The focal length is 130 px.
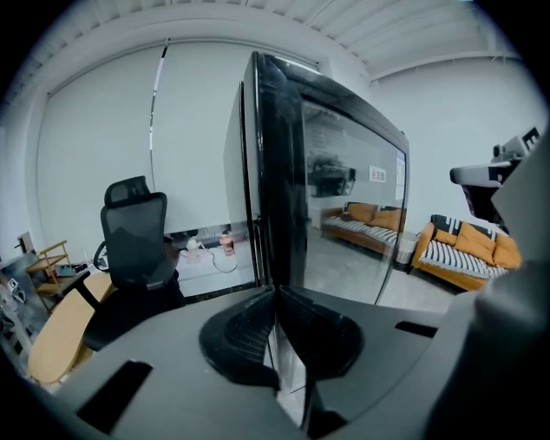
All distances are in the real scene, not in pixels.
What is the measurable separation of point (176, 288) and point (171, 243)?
616 mm

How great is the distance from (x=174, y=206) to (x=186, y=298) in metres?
0.79

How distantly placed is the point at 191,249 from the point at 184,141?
34.08 inches

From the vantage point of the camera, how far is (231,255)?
1.03m

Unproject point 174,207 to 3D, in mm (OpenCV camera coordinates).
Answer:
(-820, -99, 914)

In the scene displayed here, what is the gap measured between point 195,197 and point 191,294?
32.36 inches

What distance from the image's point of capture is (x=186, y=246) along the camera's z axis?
89.1 cm

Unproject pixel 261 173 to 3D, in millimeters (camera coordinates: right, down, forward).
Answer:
(-10, -36, 96)

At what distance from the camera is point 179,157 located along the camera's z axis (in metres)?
0.84

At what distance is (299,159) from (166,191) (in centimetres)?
117.9

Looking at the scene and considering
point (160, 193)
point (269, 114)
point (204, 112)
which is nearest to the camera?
point (269, 114)

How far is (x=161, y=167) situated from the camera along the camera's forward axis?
79.7cm

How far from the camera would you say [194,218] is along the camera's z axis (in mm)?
1005

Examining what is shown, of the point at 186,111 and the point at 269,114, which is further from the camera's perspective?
the point at 186,111

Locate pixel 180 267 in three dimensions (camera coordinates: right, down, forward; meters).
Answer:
(-0.738, 0.373, 0.852)

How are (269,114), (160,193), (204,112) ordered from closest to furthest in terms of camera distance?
(269,114) → (160,193) → (204,112)

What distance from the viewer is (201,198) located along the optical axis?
994mm

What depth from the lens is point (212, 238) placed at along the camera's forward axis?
4.377 feet

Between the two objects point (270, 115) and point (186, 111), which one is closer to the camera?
point (270, 115)

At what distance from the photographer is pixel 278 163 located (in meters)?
0.10

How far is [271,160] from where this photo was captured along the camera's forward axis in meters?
0.10

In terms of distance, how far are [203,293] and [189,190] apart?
2.873 feet
